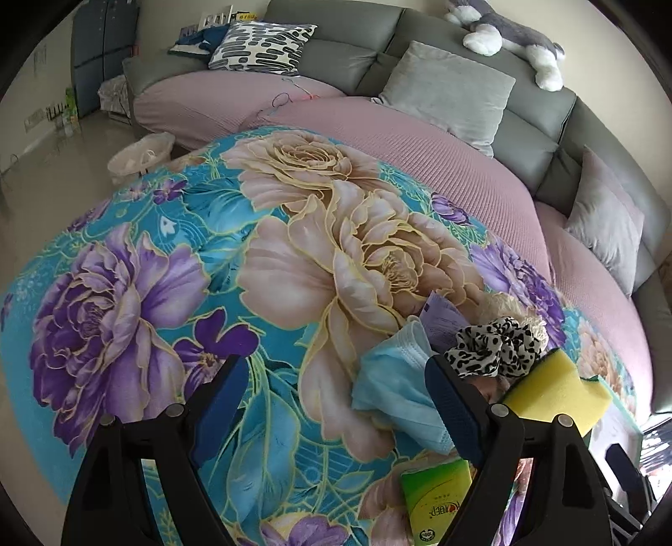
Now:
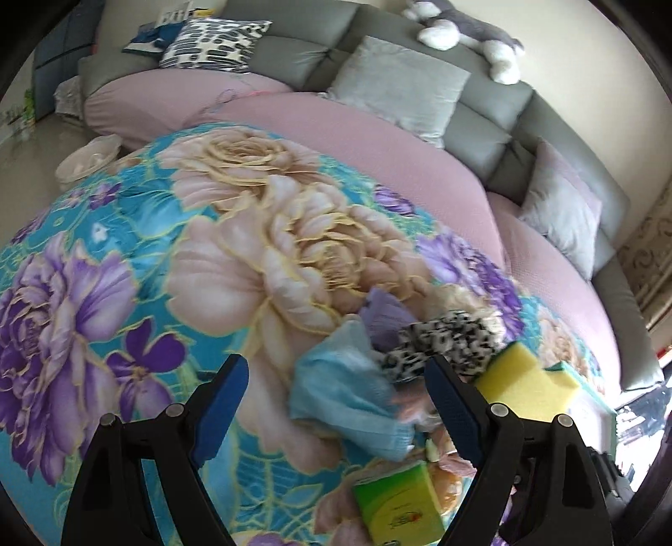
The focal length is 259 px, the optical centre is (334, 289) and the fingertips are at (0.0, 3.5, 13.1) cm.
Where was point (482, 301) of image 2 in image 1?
[529, 311]
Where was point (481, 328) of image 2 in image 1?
[528, 334]
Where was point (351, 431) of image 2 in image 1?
[408, 423]
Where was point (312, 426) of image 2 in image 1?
[371, 417]
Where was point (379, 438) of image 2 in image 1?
[431, 431]
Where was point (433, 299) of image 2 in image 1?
[485, 306]
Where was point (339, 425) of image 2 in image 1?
[398, 416]
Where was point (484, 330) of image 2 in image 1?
[530, 336]
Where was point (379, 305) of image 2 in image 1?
[436, 309]
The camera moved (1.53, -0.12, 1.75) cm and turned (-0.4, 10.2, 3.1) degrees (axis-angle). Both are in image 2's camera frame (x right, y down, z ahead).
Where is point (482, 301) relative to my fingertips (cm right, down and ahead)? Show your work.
Same point in image 1: (529, 311)
Lens distortion: too large to triangulate
Estimated depth ≈ 29.5 cm
Right of the camera ≈ 19.1 cm
Down from the camera ≈ 1.6 cm
Offset = (right, down, depth) - fingertips = (19.1, 1.6, 29.5) - (0.0, 3.5, 13.1) = (19.1, -1.9, 16.4) cm
Is that point where the fingertips would close? no
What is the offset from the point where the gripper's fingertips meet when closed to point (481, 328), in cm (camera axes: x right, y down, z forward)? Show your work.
Same point in image 1: (528, 334)
Lens distortion: too large to triangulate
Estimated depth ≈ 13.8 cm
Right of the camera ≈ 8.9 cm
Down from the camera ≈ 2.4 cm
Offset = (right, down, depth) - fingertips = (8.9, 2.4, 13.8) - (0.0, 3.5, 13.1) = (8.9, -1.1, 0.7) cm
Is that point where the fingertips would close? no
